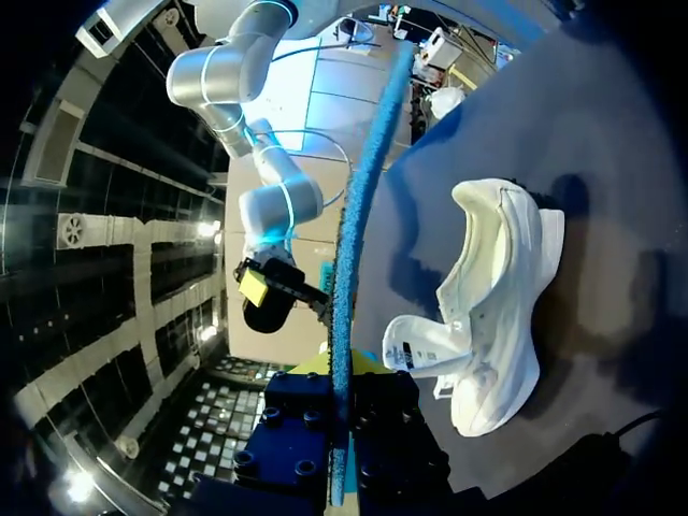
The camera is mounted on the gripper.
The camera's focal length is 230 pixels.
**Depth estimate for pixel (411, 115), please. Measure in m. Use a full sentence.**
The z-distance from the camera to pixel (411, 115) is 2.119 metres.

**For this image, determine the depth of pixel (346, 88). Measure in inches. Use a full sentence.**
Pixel (346, 88) has a depth from the camera of 76.3 inches.

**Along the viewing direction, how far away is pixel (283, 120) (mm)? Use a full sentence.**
The camera is separated from pixel (283, 120) by 1574 millimetres.

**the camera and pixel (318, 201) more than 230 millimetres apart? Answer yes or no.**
yes

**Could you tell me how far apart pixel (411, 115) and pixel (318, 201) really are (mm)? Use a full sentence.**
The vector from pixel (411, 115) to pixel (318, 201) has a length of 2421 millimetres.

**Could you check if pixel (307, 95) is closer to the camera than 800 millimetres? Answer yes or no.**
no

